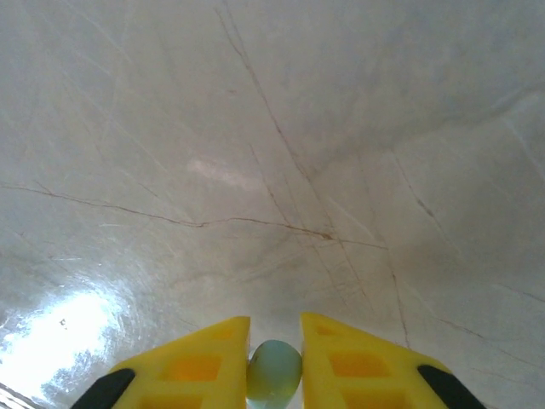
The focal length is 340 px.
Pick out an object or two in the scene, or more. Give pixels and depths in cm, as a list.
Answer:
- small pale teal earbud [274,371]: 8.4 cm

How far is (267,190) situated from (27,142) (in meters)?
0.082

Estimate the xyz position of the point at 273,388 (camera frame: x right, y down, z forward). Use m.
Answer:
(0.001, 0.046, 0.083)

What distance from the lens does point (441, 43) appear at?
54mm

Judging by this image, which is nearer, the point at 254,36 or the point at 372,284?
the point at 254,36

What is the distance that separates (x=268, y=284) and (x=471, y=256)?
0.053 meters

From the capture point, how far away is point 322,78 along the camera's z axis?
6.4cm

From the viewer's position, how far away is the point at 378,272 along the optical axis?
0.083 m

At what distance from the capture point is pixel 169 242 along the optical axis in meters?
0.106

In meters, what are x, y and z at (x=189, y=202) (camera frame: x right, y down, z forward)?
(-0.022, -0.001, 0.093)

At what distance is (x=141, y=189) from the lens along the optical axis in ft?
0.320

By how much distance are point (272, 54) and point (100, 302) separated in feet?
0.429

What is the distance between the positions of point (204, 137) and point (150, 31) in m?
0.025

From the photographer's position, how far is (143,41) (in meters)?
0.073

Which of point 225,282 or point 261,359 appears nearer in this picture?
point 261,359

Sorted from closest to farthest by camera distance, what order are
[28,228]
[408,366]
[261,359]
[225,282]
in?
[408,366], [261,359], [225,282], [28,228]

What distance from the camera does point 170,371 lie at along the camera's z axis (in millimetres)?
68

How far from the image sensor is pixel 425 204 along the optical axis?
2.73 inches
